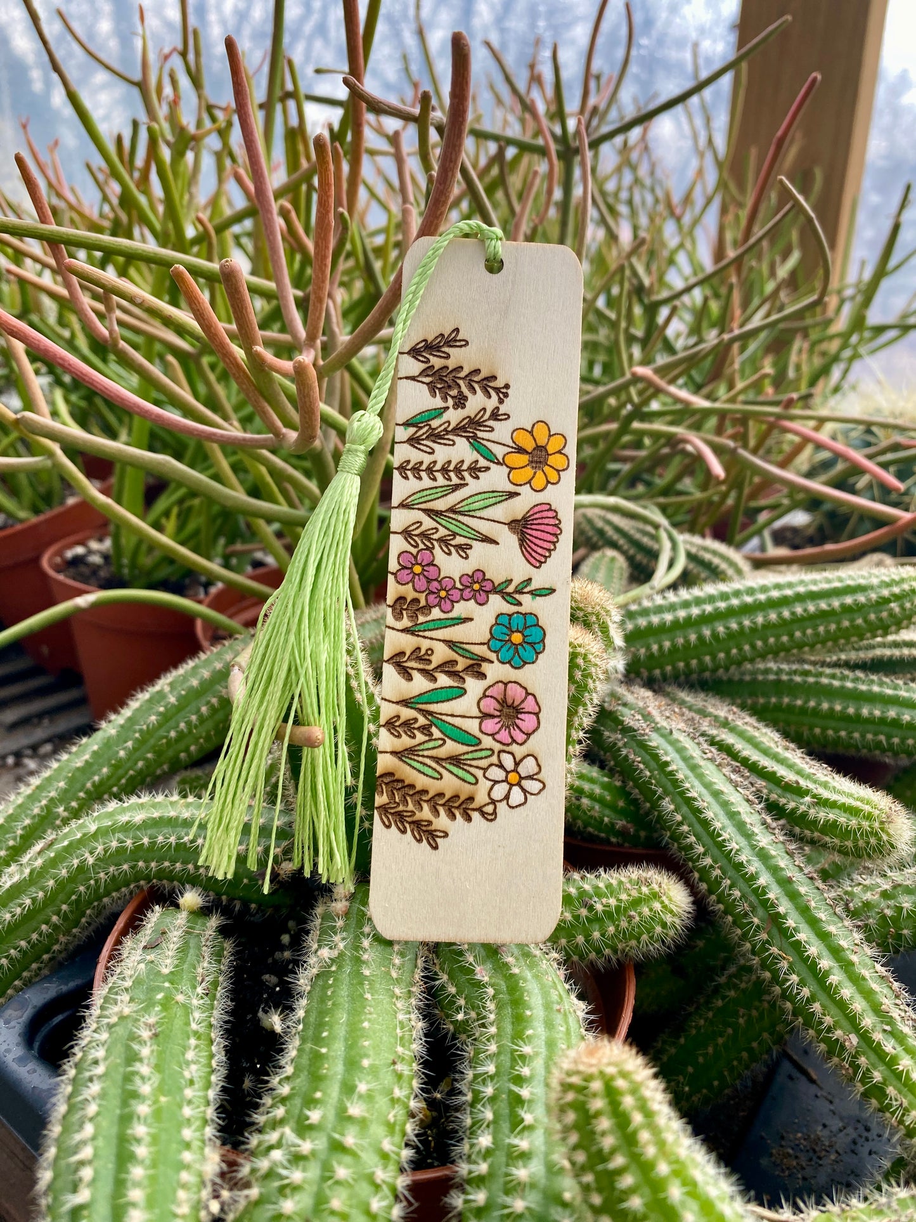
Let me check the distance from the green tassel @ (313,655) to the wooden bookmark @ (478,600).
4.0 cm
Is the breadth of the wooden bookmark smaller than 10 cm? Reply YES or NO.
YES
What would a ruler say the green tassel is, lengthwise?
14.5 cm
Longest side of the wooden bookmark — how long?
15.9 cm
